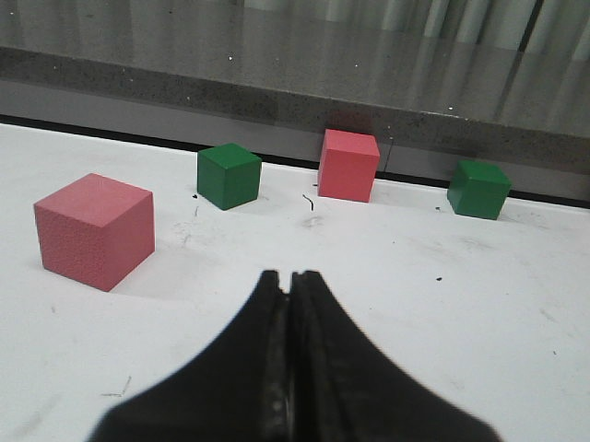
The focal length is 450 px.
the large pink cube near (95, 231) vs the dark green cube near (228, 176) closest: the large pink cube
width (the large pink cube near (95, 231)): 0.095 m
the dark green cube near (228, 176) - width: 0.064 m
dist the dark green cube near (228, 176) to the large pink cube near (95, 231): 0.154 m
